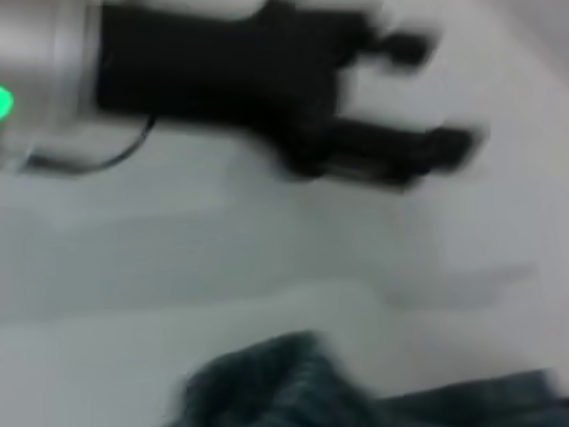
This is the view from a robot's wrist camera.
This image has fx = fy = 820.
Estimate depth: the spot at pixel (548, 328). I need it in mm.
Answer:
403 millimeters
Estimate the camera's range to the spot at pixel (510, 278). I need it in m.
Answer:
0.421 meters
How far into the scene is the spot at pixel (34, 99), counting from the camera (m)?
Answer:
0.293 meters
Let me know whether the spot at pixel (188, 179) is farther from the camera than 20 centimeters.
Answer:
Yes
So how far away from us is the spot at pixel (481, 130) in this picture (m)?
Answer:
0.477 meters
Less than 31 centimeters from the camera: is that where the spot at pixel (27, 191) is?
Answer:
No
